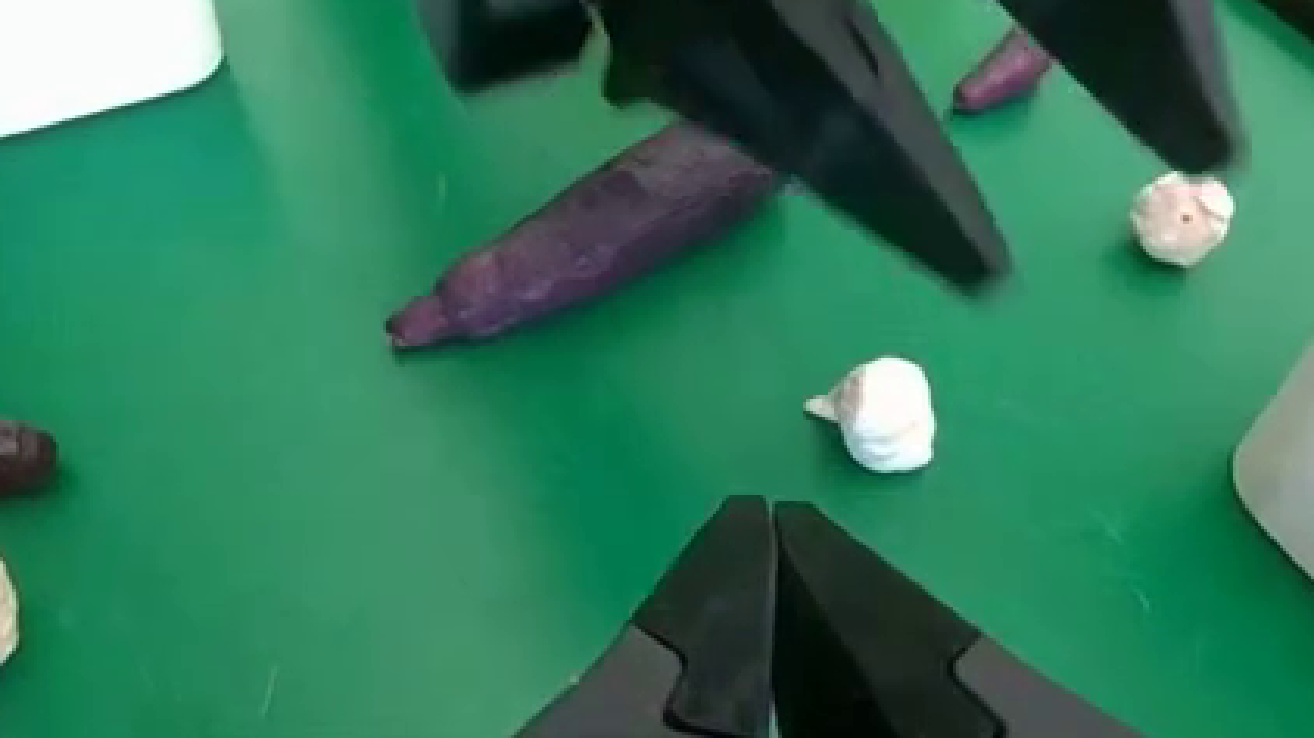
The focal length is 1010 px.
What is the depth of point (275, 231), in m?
0.36
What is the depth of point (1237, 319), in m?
0.37
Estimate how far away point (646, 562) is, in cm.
29.6
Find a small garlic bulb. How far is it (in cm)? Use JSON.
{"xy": [876, 409], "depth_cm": 30.4}
